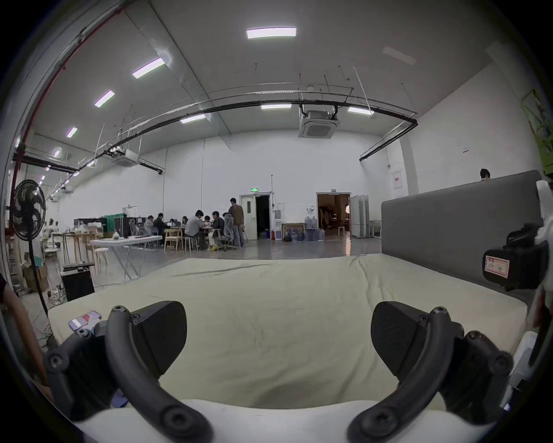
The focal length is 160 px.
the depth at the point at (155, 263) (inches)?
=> It's 115.5 in away.
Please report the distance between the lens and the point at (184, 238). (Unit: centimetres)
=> It's roughly 487.6 cm from the lens.
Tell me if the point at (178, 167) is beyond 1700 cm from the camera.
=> No.
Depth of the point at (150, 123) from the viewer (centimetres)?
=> It's 460.9 cm away.
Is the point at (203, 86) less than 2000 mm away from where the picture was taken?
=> No.
